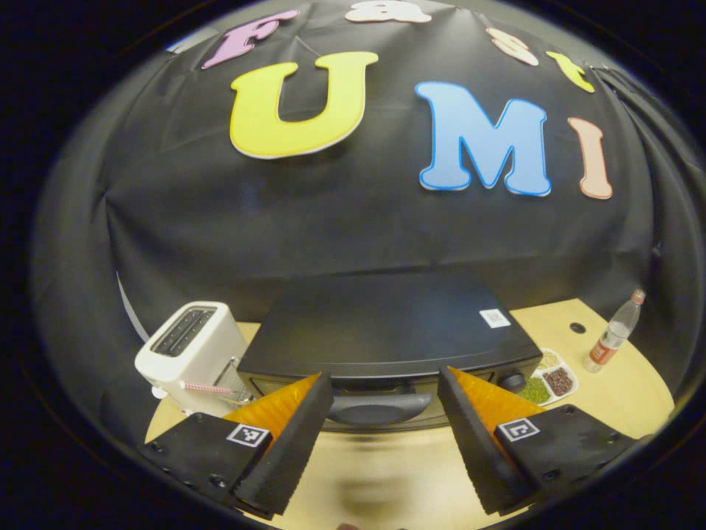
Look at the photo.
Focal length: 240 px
Is point (x=543, y=233) less than 0.9 m away from where the picture was taken? Write 1 for yes and 0 for no.

1

Which is the more faraway one, point (x=468, y=337) or point (x=236, y=118)?

Point (x=236, y=118).

Is point (x=424, y=346) or point (x=427, y=425) the nearer one?

Point (x=424, y=346) is nearer the lens.

Find the distance between point (x=478, y=155) and the camera. [metres]

Roughly 0.400 m.

What is the distance between the camera and point (x=499, y=344) (metres)?

Its depth is about 0.203 m.

